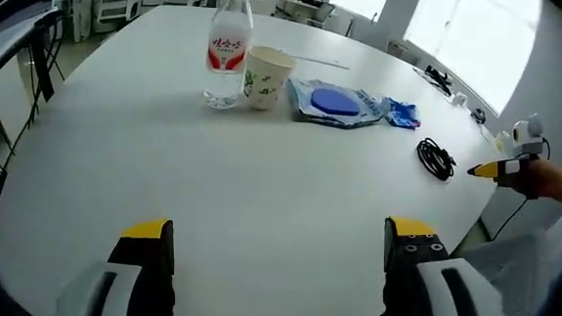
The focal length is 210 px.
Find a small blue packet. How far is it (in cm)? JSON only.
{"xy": [371, 106], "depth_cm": 40.6}
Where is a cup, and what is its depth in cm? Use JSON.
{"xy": [269, 65], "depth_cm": 25.8}
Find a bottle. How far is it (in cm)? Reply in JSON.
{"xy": [232, 21], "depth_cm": 21.1}
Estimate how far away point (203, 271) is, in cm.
13.0
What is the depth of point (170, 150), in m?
0.211
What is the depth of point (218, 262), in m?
0.140
